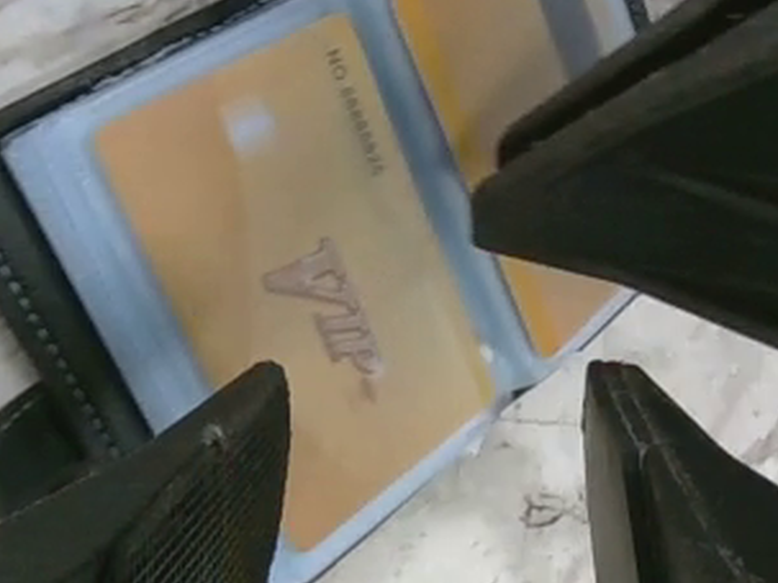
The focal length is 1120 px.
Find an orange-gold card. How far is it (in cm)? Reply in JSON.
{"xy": [258, 170], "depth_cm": 19.6}
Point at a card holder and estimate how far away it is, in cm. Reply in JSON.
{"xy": [394, 8], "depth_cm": 21.3}
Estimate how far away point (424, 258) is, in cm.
22.0
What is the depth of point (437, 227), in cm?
22.2
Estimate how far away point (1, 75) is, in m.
0.175
